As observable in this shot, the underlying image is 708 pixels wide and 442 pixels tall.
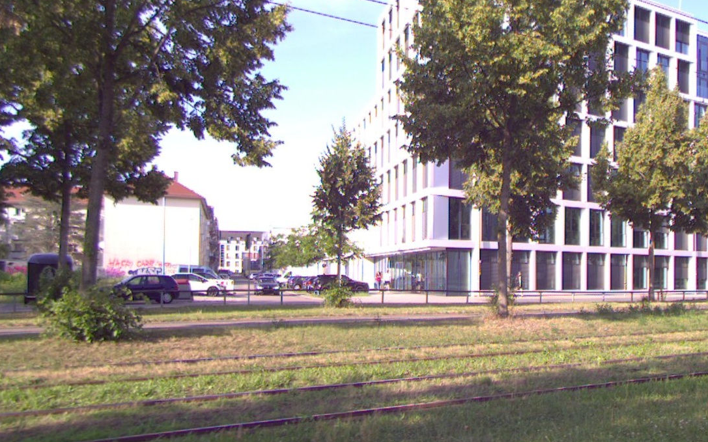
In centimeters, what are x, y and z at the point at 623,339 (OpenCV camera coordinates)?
(543, 229, 1239)

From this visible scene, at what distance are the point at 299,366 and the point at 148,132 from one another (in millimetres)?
16311

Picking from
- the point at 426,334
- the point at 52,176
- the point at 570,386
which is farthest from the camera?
the point at 52,176

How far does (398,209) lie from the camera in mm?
51559

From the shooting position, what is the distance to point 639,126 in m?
34.3

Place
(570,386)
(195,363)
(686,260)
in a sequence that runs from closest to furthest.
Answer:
(570,386) → (195,363) → (686,260)

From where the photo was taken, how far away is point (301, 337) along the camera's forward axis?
1271 centimetres

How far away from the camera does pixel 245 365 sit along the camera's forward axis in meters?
9.29

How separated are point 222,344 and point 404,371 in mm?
4291

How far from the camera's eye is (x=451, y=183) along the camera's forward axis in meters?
44.7

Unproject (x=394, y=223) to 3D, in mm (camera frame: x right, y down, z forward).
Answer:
(3337, 228, 51701)

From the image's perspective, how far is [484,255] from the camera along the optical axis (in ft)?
151

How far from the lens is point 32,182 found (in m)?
22.5

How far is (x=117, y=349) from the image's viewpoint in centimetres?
1097

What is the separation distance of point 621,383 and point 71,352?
27.3 feet

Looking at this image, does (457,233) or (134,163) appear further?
(457,233)

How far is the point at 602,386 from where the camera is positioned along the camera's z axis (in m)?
7.16

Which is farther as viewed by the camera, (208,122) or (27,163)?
(27,163)

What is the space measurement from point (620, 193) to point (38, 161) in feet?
90.5

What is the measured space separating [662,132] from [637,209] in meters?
4.39

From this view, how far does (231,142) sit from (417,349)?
5.86 m

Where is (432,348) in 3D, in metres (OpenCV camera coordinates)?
(1.38, 2.15, 11.09)

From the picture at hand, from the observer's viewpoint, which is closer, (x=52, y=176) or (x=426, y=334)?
(x=426, y=334)
